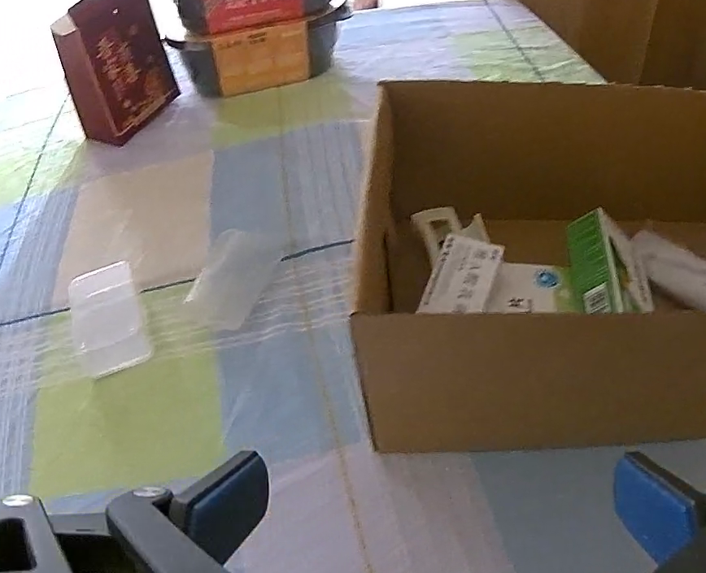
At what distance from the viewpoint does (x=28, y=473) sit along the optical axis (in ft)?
1.190

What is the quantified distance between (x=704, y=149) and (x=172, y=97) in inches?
21.73

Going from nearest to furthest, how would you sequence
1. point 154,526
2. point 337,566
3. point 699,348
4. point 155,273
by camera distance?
point 154,526 → point 699,348 → point 337,566 → point 155,273

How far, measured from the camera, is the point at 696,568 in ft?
0.215

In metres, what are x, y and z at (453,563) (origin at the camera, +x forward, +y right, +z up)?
(0.302, 0.051, -0.150)

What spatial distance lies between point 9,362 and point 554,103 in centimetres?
45.9

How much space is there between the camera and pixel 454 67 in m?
0.666

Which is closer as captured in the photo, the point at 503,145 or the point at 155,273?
the point at 503,145

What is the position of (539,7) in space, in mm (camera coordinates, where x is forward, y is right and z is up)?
(836, 273, 435)

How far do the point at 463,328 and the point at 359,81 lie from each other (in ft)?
1.536

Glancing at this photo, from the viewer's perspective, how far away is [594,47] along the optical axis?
904mm

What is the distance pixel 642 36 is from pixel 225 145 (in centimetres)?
75.1

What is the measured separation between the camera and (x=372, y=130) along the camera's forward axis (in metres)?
0.358

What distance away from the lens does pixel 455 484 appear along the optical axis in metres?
0.335

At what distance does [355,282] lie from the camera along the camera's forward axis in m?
0.272

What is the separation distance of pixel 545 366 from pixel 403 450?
0.369 feet

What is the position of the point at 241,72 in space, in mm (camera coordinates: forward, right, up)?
(630, -126, 232)

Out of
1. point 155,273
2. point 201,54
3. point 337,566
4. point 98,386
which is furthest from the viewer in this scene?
point 201,54

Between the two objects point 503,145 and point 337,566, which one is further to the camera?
point 503,145

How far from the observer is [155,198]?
54.8 centimetres

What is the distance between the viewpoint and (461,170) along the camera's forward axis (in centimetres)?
44.6

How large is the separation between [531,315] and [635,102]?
0.233 m

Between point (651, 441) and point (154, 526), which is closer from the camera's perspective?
point (154, 526)
